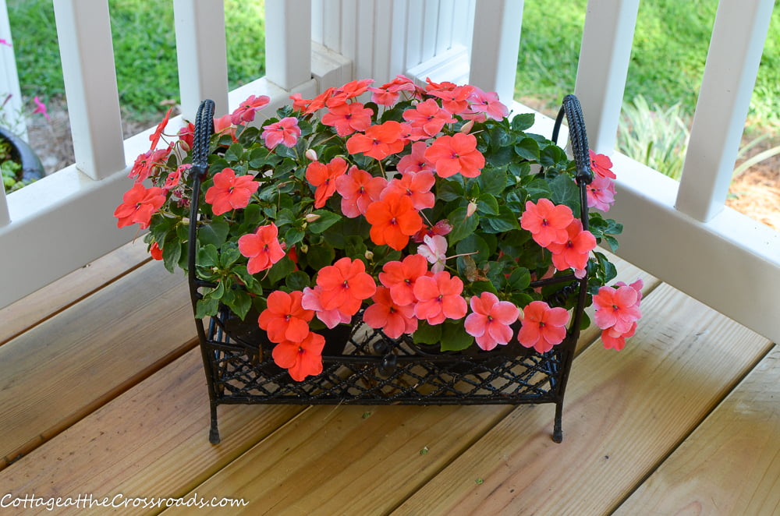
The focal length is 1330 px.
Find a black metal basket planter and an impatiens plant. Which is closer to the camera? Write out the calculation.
Black metal basket planter: pixel (384, 354), depth: about 150.0 cm
Impatiens plant: pixel (388, 220), depth: about 134.5 cm
Depths: 134.5 < 150.0
Answer: impatiens plant
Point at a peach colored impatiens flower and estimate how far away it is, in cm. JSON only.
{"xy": [491, 320], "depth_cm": 135.6}
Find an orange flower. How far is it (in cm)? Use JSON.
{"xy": [393, 220], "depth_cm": 134.5}
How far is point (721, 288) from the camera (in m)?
1.650
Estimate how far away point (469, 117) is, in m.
1.504
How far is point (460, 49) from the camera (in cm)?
190.3
